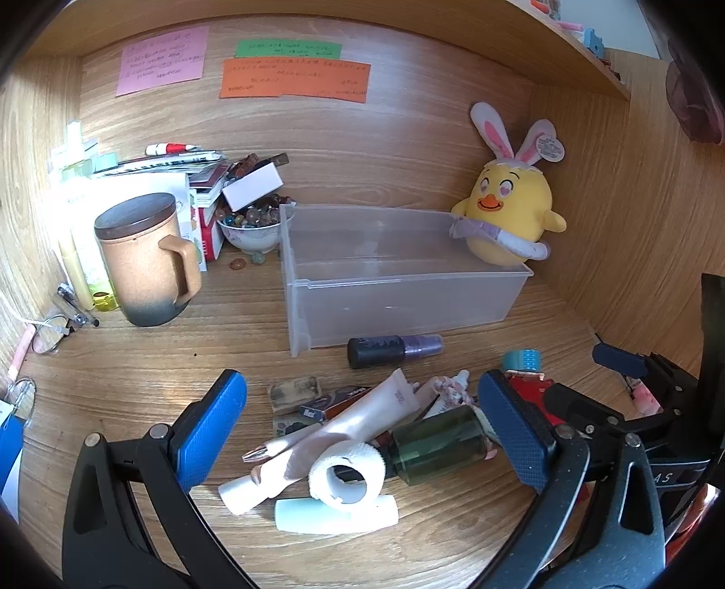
farther from camera (point <208, 162> vs point <406, 249>): Point <406, 249>
point <337, 444> depth (from camera): 0.14 m
point <323, 207> depth: 0.32 m
